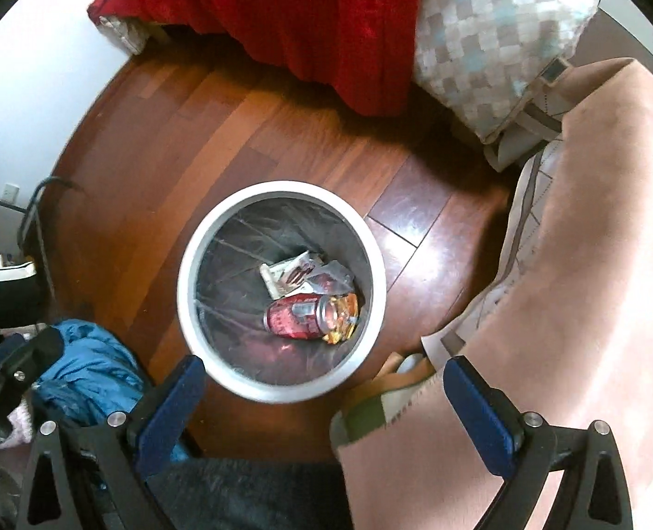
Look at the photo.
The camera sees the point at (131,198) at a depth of 70.4 cm.
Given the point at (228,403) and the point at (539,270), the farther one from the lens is the point at (228,403).
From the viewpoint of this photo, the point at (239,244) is 38.3 cm away.
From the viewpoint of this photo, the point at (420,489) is 13.0 cm away.
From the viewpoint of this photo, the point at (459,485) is 11.1 cm away.
